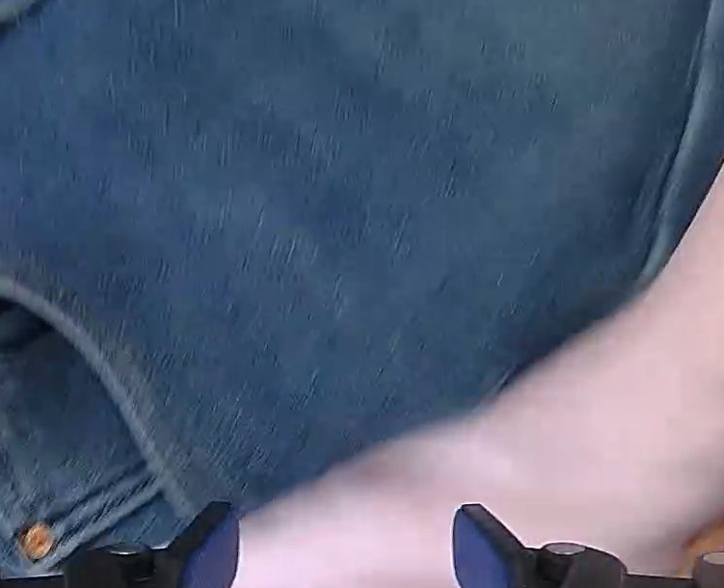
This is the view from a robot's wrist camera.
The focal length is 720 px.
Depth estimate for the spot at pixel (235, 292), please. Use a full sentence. From the viewpoint of this photo, the spot at pixel (235, 292) is 205 mm away.
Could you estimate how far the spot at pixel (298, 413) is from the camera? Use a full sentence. From where the picture was taken, the spot at pixel (298, 413) is about 194 mm away.
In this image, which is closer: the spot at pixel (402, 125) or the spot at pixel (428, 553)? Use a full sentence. In the comparison between the spot at pixel (402, 125) and the spot at pixel (428, 553), the closer to the camera is the spot at pixel (428, 553).
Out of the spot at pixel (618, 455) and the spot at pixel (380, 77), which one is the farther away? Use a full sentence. Of the spot at pixel (618, 455) and the spot at pixel (380, 77), the more remote from the camera is the spot at pixel (380, 77).
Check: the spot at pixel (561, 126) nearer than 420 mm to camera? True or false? true
